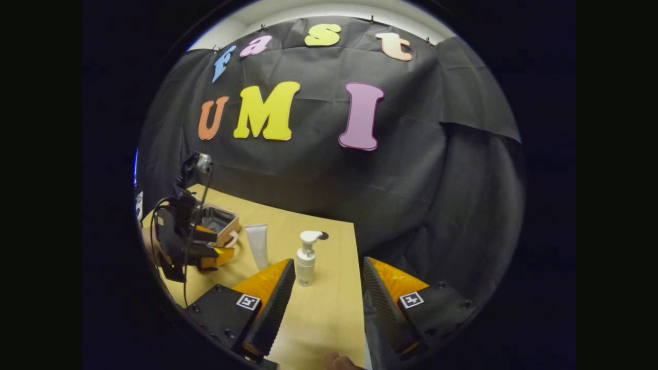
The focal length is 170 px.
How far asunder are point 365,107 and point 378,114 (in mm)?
66

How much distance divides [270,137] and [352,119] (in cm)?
38.8

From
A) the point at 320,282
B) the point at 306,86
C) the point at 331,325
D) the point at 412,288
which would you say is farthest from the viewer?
the point at 306,86

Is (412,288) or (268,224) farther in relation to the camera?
(268,224)

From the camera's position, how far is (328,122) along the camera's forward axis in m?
0.66

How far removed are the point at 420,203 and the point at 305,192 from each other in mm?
585

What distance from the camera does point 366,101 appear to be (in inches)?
23.90

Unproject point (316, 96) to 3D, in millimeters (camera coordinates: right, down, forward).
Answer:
(-44, -529, 625)

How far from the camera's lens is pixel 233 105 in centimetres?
67.6

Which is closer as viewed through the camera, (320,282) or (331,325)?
(331,325)

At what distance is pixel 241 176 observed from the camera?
808 mm

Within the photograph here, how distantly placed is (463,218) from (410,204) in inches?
11.32

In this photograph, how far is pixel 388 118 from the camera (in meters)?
0.63

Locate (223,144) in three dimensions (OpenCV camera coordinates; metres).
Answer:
(-0.570, -0.356, 0.761)

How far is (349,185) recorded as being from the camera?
2.505ft

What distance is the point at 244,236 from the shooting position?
60.3 centimetres

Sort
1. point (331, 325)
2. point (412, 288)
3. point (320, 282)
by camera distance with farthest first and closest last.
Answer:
point (320, 282) → point (331, 325) → point (412, 288)

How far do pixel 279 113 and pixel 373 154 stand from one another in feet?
1.59

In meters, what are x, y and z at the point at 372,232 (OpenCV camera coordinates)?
(0.241, 0.187, 0.848)

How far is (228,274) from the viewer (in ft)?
1.34

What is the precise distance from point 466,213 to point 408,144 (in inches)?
17.40

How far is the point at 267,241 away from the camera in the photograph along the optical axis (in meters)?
0.60
